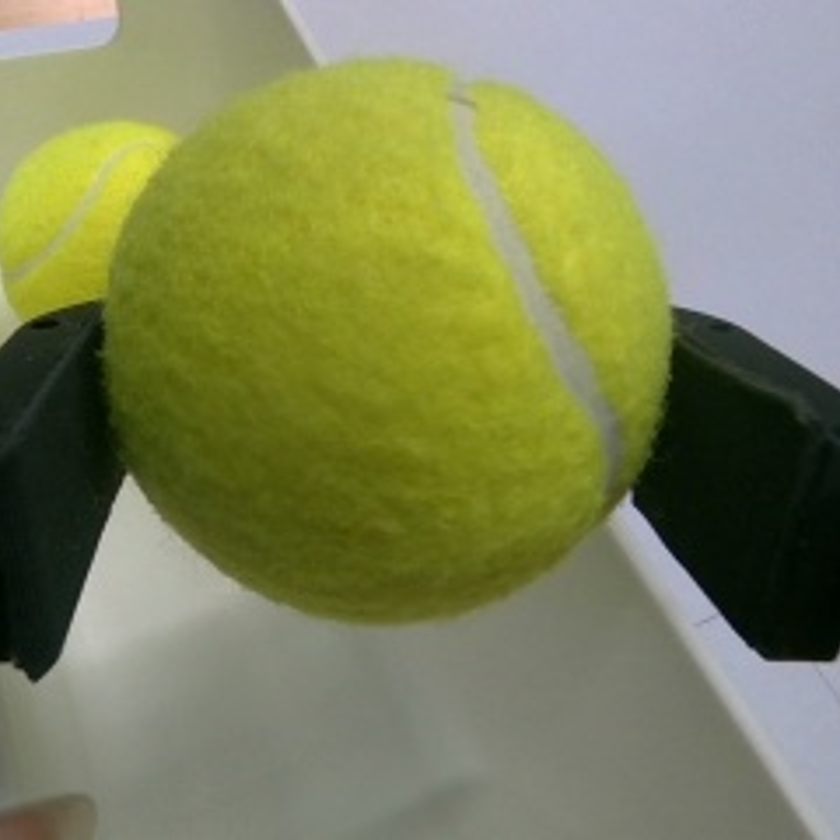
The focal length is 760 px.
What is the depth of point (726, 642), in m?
0.212
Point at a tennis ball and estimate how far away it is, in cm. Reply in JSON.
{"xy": [78, 183], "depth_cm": 18.2}
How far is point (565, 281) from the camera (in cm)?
7.0
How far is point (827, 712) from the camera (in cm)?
20.6
